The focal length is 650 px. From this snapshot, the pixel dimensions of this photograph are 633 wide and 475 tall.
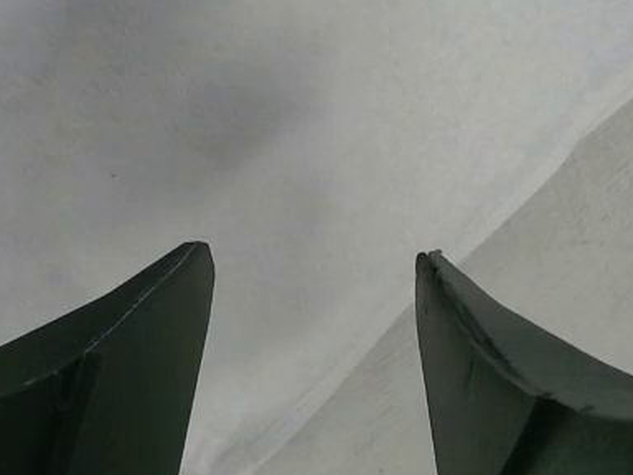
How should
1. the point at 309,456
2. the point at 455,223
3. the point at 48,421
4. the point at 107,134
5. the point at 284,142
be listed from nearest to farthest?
the point at 48,421 < the point at 107,134 < the point at 284,142 < the point at 455,223 < the point at 309,456

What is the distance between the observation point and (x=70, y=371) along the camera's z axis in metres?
0.081

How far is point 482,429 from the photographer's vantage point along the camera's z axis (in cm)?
8.4

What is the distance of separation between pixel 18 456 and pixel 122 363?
0.097 feet

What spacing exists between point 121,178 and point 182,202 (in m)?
0.020

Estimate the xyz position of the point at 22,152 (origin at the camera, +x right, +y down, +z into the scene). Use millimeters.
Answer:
(-82, -24, 181)

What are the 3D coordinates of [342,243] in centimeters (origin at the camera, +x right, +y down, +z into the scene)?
(0.9, 0.2, 23.3)

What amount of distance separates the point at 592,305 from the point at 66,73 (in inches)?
9.63

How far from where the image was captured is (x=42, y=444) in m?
0.070

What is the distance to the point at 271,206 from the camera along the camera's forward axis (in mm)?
216

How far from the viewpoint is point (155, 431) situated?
11.2 centimetres

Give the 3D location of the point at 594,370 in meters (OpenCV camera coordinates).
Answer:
(0.035, 0.016, 0.081)

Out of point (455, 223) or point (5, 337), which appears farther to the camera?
point (455, 223)

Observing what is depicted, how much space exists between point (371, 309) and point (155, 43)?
0.416ft

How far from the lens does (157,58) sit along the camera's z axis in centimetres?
18.3

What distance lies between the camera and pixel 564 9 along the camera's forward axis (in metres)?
0.225

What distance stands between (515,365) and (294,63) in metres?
0.139

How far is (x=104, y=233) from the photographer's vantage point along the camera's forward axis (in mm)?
200

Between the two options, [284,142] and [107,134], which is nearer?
[107,134]

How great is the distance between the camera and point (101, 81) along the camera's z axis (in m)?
0.180

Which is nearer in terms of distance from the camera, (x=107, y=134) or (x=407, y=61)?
(x=107, y=134)

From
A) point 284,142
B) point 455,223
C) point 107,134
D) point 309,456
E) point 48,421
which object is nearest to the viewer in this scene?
point 48,421

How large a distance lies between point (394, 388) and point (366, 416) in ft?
0.054
